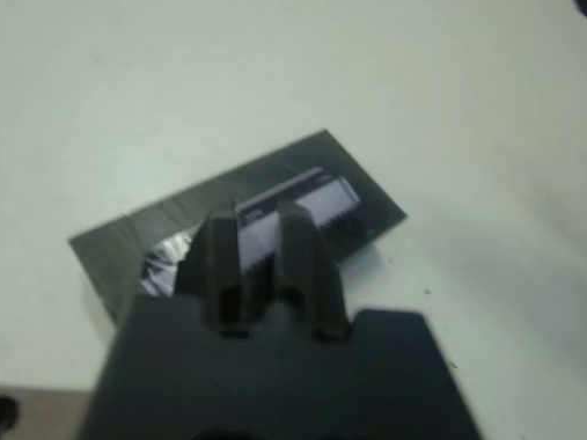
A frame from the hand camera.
Query: Taking 330 millimetres as the threshold, is the point at [581, 222] beyond it from the camera? (Y/N)
Result: N
Query: Along the viewing direction, how far away is the point at [70, 226]? Roughly is fine.
Result: The range from the camera to the point at [70, 226] is 134 millimetres.
Query: how much deeper in the frame is the point at [464, 237] than the point at [144, 195]
Roughly is fine.
Result: Seen from the camera, the point at [464, 237] lies further off than the point at [144, 195] by about 45 millimetres.
Query: What's the z-distance of the point at [117, 87] from the camera? Roughly is fine.
Result: The point at [117, 87] lies at roughly 184 millimetres from the camera.
Query: Tell me the distance between the camera and the point at [410, 82]. Roughly is fine.
Result: The photo places the point at [410, 82] at a depth of 271 millimetres.
Query: From this vantage point, how far off is the point at [49, 71]? Roughly is fine.
Result: The point at [49, 71] is at a depth of 175 millimetres.
